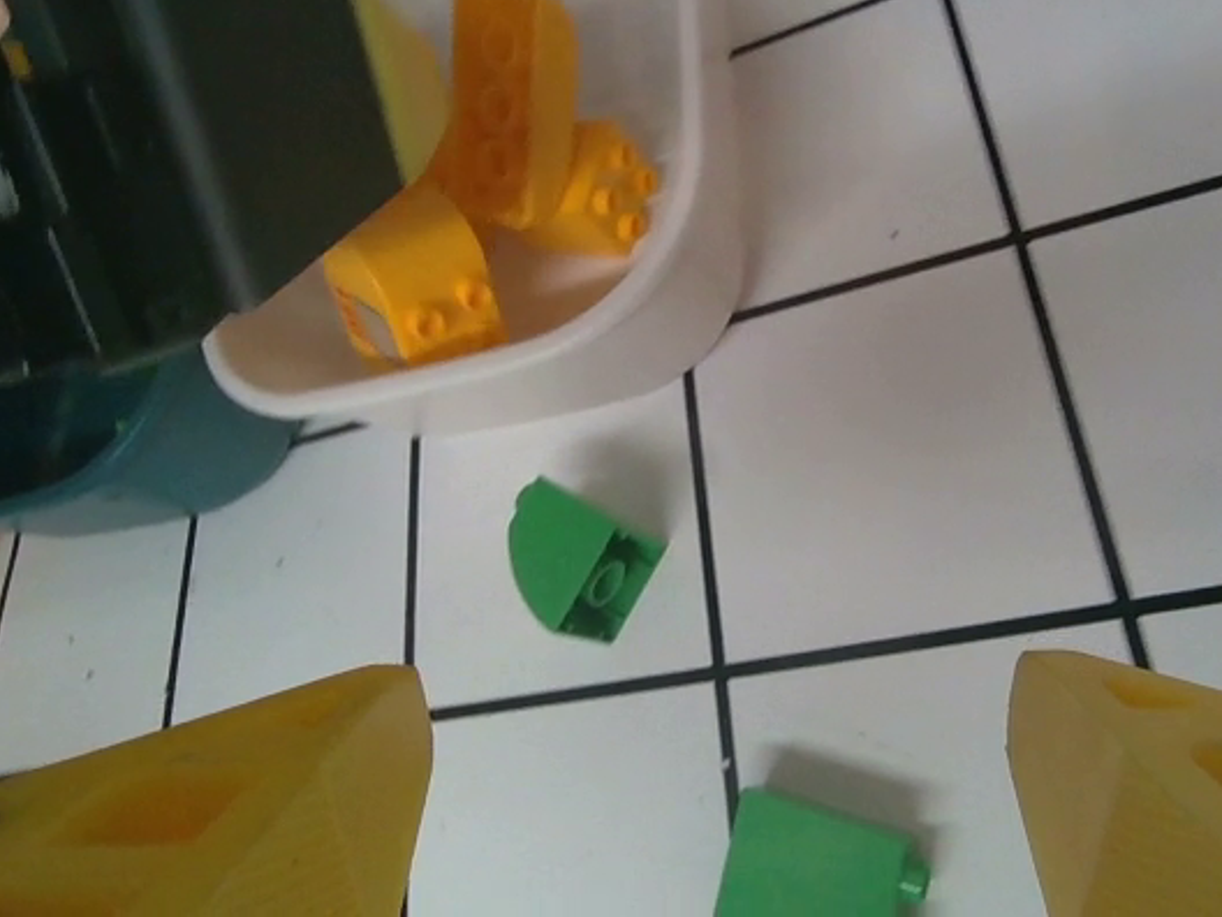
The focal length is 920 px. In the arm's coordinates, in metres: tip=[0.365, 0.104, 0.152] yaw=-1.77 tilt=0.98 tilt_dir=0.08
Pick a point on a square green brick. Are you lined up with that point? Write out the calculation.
Square green brick: at (822, 864)
Where the gripper would land if it went straight down: (948, 768)
Offset right in the picture ≈ -0.028 m
Offset up in the picture ≈ -0.019 m
Picture right, in the arm's axes = (cos(yaw), sin(yaw)) = (cos(-1.77), sin(-1.77)) = (-0.198, -0.980)
Picture up, in the arm's axes = (-sin(yaw), cos(yaw)) = (0.980, -0.198)
Move = offset right × picture right + offset up × picture up = -0.028 × (-0.198, -0.980) + (-0.019) × (0.980, -0.198) = (-0.013, 0.031) m
New position = tip + move = (0.365, 0.104) + (-0.013, 0.031) = (0.352, 0.135) m
Length of the move = √((-0.013)² + 0.031²) = 0.034 m
Lined up (within 0.02 m)? 0.034 ≥ 0.02, so no
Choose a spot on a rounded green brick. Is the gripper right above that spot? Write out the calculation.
Rounded green brick: at (577, 559)
Where the gripper would land if it went straight down: (948, 768)
Offset right in the picture ≈ -0.080 m
Offset up in the picture ≈ 0.050 m
Picture right, in the arm's axes = (cos(yaw), sin(yaw)) = (cos(-1.77), sin(-1.77)) = (-0.198, -0.980)
Picture up, in the arm's axes = (-sin(yaw), cos(yaw)) = (0.980, -0.198)
Move = offset right × picture right + offset up × picture up = -0.080 × (-0.198, -0.980) + 0.050 × (0.980, -0.198) = (0.065, 0.068) m
New position = tip + move = (0.365, 0.104) + (0.065, 0.068) = (0.430, 0.172) m
Length of the move = √(0.065² + 0.068²) = 0.094 m
Lined up (within 0.02 m)? 0.094 ≥ 0.02, so no
